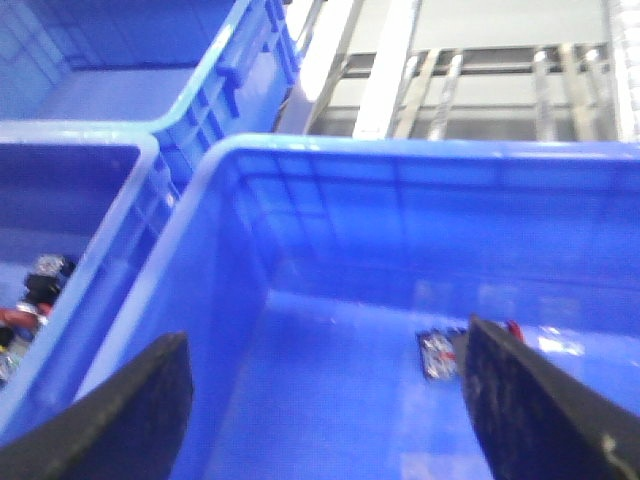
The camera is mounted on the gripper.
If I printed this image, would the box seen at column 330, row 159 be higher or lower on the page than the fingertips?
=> The box seen at column 330, row 159 is higher in the image.
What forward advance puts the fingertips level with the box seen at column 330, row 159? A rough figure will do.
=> About 26 cm, forward only.
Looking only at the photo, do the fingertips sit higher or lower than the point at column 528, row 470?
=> The fingertips are higher in the photo.
